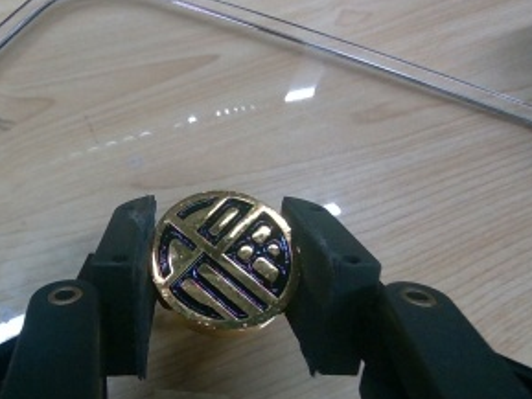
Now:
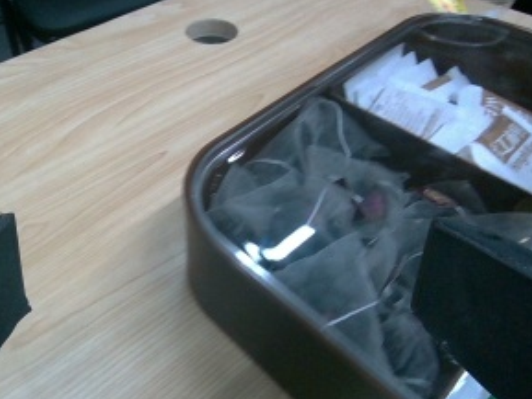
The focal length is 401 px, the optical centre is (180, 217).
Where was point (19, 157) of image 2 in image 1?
out of view
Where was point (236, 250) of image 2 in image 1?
out of view
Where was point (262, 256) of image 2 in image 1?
out of view
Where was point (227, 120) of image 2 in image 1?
out of view
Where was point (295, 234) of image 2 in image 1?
out of view
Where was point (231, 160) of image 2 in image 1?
out of view
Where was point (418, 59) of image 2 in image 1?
out of view
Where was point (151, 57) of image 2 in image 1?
out of view
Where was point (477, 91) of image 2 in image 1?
out of view
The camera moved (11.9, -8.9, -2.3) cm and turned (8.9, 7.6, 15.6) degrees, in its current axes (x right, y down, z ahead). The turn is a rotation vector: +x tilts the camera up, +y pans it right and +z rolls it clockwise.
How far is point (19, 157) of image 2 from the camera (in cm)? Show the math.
Same point in image 1: out of view, so can't triangulate
Depth by eye ≈ 27.7 cm
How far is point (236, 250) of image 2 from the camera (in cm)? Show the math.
Same point in image 1: out of view, so can't triangulate
Depth by eye ≈ 14.7 cm
